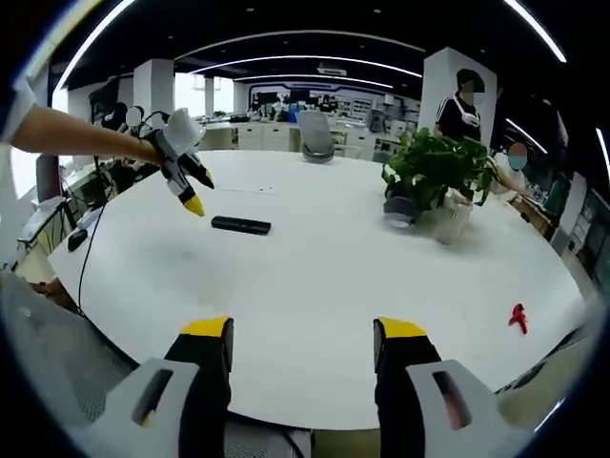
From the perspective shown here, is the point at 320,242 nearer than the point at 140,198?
Yes

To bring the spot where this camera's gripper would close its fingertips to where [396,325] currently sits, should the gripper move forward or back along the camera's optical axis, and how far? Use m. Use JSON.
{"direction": "back", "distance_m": 0.033}

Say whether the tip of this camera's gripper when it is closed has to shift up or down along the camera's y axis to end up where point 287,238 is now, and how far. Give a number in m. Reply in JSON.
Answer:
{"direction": "up", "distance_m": 0.037}

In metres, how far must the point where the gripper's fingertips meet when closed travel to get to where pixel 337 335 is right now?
0.171

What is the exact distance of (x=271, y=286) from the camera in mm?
333

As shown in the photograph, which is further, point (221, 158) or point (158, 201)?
point (221, 158)

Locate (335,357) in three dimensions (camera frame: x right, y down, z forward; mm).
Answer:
(44, 174, 232)

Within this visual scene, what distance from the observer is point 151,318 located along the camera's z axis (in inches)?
9.38

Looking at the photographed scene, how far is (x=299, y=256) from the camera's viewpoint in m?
0.400

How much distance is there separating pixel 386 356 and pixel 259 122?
124.52 inches

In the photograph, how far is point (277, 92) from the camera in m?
4.465

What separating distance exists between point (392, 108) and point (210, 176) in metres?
5.367

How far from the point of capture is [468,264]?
1.282 ft

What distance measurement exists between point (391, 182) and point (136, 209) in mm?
860

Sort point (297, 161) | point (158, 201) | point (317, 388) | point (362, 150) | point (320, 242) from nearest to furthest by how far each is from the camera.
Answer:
point (317, 388)
point (320, 242)
point (158, 201)
point (297, 161)
point (362, 150)

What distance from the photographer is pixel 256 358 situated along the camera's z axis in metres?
0.224

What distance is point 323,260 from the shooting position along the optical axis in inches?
15.61

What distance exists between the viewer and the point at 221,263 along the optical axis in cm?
36.6

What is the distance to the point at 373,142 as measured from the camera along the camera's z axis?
231.1 cm

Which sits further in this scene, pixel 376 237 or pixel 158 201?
pixel 158 201

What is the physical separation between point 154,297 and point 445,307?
538 mm

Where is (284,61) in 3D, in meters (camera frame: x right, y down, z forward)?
(-0.498, -4.317, 3.822)

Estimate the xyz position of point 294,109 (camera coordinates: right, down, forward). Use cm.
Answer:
(-16.4, -199.7, 291.7)

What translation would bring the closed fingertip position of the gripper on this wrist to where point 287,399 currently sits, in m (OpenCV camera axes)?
(-0.031, 0.150, 0.051)

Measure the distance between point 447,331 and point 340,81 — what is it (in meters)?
5.810

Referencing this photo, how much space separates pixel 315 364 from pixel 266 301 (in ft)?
0.418

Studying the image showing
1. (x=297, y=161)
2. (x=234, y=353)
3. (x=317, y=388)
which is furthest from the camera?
(x=297, y=161)
